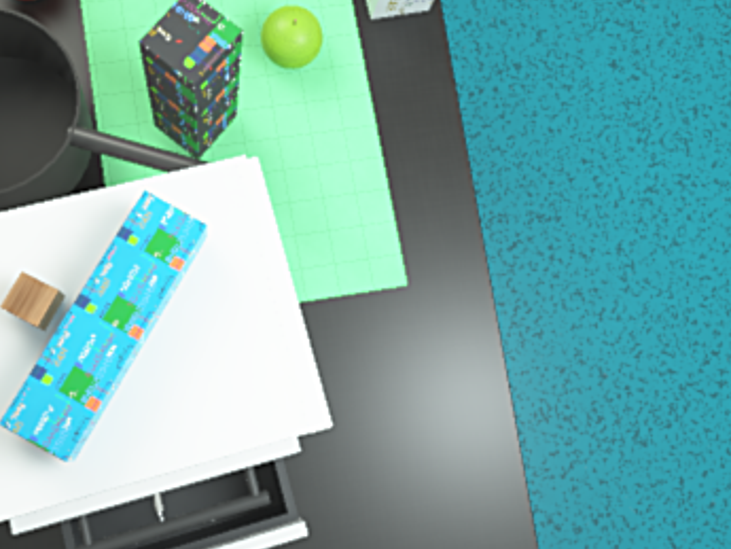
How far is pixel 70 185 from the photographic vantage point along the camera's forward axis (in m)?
0.93

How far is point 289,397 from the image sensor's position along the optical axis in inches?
24.85

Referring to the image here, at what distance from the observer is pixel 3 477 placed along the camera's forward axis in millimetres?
588

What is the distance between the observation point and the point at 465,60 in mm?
1729

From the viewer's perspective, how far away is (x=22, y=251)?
61.7cm

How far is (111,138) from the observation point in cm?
84.0

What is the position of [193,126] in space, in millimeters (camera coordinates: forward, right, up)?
(867, -173, 150)

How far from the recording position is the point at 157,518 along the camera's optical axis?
0.88m

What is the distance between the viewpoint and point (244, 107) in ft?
3.26

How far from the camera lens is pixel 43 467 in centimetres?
59.4
